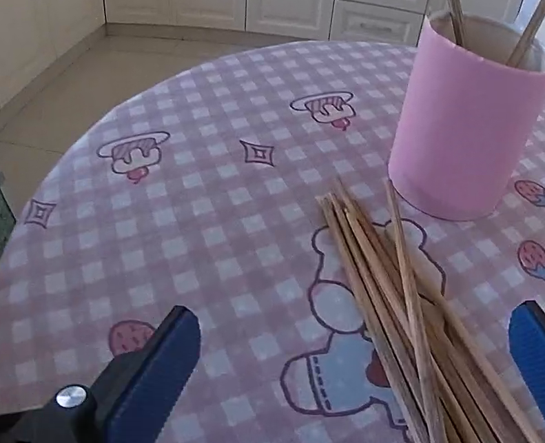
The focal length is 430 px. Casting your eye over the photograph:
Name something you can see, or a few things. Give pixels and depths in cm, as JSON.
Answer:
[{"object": "pink holder", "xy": [466, 126], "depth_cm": 19.6}]

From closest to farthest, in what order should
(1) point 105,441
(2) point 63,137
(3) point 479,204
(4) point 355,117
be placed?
(1) point 105,441 < (3) point 479,204 < (4) point 355,117 < (2) point 63,137

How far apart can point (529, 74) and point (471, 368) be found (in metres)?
0.146

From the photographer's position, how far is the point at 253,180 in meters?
0.268

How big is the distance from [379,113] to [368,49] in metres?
0.123

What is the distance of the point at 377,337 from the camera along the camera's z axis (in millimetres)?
191

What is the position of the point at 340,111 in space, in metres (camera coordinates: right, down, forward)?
(0.052, -0.086, 0.322)

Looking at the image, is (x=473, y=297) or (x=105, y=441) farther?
(x=473, y=297)

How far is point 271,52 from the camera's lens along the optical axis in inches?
15.40

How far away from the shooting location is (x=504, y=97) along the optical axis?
0.177 metres

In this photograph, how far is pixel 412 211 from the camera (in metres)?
0.252

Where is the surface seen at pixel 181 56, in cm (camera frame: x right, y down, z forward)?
(-44.3, -74.1, 183.6)

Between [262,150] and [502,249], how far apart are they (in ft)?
0.556

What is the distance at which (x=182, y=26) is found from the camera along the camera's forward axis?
192.9 centimetres

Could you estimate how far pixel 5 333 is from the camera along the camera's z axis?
18.8cm

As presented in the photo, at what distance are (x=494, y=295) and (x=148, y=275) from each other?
187 millimetres

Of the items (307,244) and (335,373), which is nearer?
(335,373)

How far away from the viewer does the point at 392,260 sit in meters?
0.225
